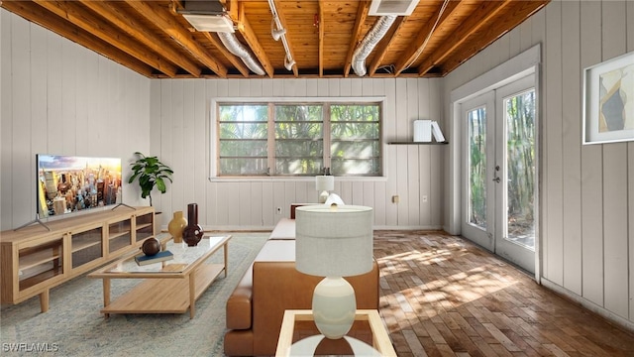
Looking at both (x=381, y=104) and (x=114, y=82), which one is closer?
(x=114, y=82)

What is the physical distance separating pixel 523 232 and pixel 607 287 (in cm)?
130

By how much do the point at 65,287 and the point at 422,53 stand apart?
5.58 metres

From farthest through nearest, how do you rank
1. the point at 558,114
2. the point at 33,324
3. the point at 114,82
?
the point at 114,82 > the point at 558,114 > the point at 33,324

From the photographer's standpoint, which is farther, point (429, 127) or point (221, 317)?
point (429, 127)

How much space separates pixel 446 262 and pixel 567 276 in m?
1.27

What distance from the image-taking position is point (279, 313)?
1.89 metres

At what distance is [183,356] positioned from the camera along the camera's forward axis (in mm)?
2020

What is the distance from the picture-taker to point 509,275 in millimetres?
3539

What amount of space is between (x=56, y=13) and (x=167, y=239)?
8.74 feet

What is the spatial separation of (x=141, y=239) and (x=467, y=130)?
5.23m

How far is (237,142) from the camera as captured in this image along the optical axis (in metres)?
6.08

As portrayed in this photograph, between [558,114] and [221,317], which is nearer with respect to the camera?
[221,317]

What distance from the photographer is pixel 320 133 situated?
20.0ft

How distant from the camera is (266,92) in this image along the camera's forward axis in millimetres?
5980

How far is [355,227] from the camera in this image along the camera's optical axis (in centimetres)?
117

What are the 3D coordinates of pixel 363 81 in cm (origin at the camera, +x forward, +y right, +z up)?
(598, 85, 179)

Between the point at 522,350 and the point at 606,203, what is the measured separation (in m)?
1.38

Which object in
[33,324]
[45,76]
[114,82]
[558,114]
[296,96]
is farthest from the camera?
[296,96]

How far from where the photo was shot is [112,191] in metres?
4.55

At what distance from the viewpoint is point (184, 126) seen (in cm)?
598

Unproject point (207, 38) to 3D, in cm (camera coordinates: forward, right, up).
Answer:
(454, -154, 197)

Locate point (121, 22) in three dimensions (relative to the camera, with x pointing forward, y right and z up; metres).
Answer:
(3.64, -2.21, 1.76)
